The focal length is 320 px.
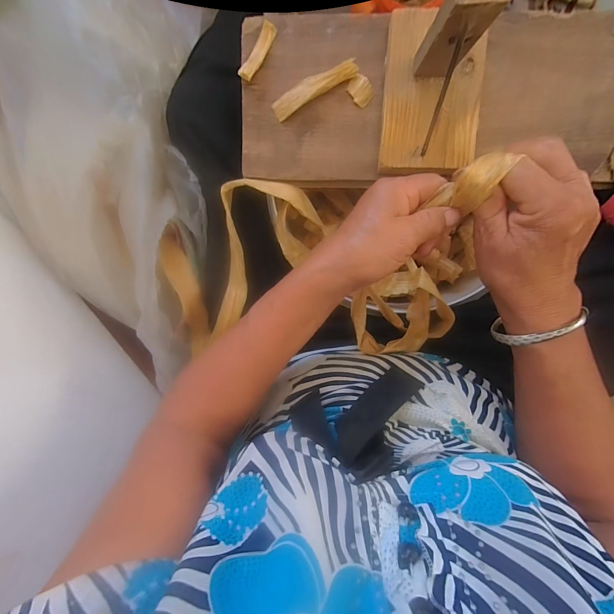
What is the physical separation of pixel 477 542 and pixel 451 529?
13mm

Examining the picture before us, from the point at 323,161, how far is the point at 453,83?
13.7 cm

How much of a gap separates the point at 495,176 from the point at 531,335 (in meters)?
0.119

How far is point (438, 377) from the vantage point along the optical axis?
28.8cm

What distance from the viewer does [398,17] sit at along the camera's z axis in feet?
0.965

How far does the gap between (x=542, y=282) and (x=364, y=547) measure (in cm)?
20.6

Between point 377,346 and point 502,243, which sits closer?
point 502,243

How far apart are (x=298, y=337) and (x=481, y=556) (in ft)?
0.577

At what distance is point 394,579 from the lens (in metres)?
0.162

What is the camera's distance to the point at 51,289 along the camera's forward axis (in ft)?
1.474

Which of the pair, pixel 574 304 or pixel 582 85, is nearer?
pixel 574 304

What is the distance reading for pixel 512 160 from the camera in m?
0.212

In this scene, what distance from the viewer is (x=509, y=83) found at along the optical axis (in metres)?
0.311

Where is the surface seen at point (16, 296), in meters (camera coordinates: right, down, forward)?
(-0.366, -0.013, 0.398)

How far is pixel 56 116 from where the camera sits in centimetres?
33.8

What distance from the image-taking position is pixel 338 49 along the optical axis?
31.6 centimetres

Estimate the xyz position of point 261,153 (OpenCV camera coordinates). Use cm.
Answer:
(-4.8, -16.1, 33.2)

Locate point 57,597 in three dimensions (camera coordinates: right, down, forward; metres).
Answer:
(-0.111, 0.129, 0.141)

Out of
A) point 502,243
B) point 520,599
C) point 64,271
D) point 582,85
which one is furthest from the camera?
point 64,271

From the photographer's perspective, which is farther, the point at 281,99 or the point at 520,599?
the point at 281,99

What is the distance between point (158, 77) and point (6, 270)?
30.9 cm

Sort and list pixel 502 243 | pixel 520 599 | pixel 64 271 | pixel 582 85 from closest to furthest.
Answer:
pixel 520 599, pixel 502 243, pixel 582 85, pixel 64 271

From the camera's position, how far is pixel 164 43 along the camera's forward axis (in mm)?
385
